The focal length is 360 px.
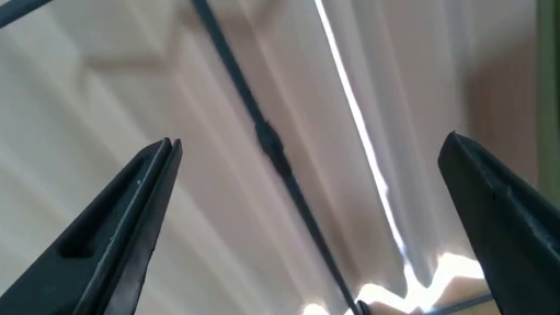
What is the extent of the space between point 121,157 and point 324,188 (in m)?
0.468

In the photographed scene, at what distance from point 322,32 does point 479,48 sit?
31.1 cm

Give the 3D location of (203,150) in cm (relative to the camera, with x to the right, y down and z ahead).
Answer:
(-15.8, -1.4, 75.0)

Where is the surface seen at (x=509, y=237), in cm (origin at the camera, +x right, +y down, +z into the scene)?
(7.4, 2.6, 11.5)

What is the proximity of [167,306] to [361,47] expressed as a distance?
2.819 ft

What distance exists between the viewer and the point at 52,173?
0.723 meters

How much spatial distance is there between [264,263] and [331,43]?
0.614 m

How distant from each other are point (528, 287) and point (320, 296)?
1.093m

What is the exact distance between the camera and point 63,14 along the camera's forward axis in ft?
1.821

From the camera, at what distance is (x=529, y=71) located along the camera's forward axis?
28.07 inches

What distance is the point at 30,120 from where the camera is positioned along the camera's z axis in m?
0.659

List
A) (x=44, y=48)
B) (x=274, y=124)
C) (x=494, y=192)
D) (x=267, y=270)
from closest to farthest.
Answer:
(x=494, y=192), (x=44, y=48), (x=274, y=124), (x=267, y=270)

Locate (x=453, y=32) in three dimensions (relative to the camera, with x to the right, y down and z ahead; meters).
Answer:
(0.316, -0.228, 0.661)

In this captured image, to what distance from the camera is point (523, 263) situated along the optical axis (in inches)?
4.26

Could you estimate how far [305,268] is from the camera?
1.026 m

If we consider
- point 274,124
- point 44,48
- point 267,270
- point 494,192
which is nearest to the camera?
point 494,192

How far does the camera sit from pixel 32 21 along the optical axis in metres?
0.557

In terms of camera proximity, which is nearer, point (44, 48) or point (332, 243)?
point (44, 48)

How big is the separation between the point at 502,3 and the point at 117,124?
0.724 meters

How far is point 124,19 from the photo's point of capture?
1.966 ft

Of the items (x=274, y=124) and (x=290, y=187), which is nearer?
(x=290, y=187)

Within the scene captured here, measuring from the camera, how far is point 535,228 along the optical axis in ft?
0.358

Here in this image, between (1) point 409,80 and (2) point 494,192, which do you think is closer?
(2) point 494,192
